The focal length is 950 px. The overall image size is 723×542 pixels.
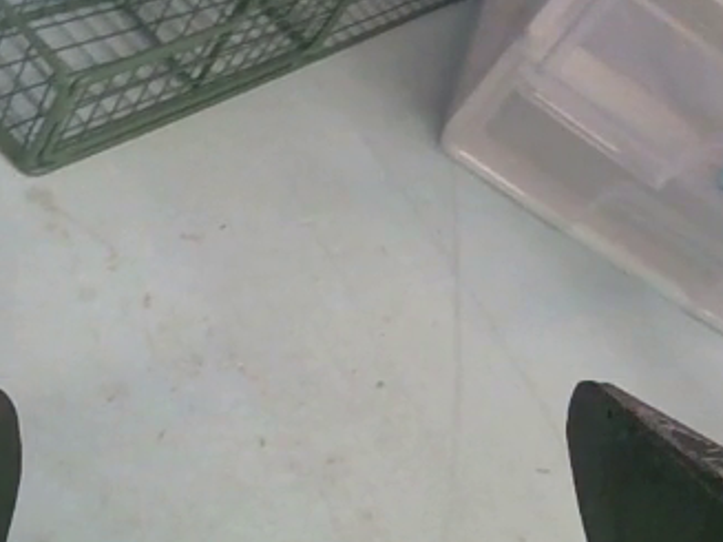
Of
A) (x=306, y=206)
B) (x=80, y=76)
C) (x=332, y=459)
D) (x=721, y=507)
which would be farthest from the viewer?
(x=306, y=206)

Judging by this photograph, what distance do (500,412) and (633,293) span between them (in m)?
0.137

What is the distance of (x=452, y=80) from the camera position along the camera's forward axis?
0.516m

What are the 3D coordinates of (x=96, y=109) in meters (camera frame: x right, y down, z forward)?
(-0.103, -0.062, 0.362)

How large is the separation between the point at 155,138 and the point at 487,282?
15.9 cm

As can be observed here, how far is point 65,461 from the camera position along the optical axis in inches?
10.83

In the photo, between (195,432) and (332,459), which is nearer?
(195,432)

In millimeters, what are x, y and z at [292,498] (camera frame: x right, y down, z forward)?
(-23, 75, 309)

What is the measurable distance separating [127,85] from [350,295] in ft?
0.402

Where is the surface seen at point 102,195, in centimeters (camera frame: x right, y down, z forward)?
(-9.5, -2.7, 34.3)

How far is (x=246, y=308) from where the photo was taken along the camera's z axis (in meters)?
0.347

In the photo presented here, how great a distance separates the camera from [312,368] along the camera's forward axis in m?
0.347

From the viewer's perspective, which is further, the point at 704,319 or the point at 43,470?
the point at 704,319

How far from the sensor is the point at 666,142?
442 millimetres

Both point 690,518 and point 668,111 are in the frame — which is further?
point 668,111

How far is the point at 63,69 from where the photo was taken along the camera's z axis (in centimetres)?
30.4

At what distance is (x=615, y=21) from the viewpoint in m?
0.413

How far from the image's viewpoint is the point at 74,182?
1.113 ft

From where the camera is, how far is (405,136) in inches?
18.23

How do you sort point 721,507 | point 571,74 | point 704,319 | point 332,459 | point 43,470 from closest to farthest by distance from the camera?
1. point 721,507
2. point 43,470
3. point 332,459
4. point 571,74
5. point 704,319

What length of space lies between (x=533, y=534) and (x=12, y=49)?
27.0 cm

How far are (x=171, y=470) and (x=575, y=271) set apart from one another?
251 millimetres

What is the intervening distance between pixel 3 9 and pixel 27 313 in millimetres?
138
